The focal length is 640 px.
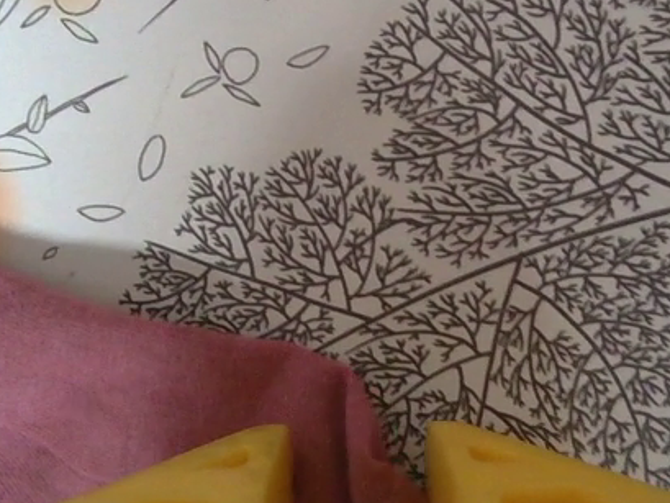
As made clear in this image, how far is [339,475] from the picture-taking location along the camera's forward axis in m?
0.093

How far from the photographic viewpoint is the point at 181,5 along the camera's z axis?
0.098m

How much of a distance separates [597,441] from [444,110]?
0.171 ft

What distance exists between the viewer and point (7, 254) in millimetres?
107

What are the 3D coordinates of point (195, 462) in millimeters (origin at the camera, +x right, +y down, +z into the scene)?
(-17, 26, 80)

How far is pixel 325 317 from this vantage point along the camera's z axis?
3.84 inches

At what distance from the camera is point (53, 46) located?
4.04 inches

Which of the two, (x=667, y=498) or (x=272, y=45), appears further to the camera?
(x=272, y=45)

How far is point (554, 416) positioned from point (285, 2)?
0.073 m

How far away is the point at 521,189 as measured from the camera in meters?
0.091

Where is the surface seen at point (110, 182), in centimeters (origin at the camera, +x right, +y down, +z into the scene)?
(-3.6, -1.1, 10.2)

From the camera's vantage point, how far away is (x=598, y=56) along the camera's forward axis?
0.287ft

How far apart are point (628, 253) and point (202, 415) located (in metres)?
0.065

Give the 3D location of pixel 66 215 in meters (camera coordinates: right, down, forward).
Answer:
(-0.044, -0.006, 0.104)

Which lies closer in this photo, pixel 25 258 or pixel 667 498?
pixel 667 498

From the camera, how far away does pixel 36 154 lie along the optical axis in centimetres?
10.5

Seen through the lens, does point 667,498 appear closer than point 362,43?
Yes

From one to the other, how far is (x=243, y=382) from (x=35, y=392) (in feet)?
0.100

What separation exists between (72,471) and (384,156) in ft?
0.214

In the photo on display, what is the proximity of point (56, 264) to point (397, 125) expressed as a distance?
5.9 centimetres

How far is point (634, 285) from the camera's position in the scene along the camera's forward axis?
89 mm
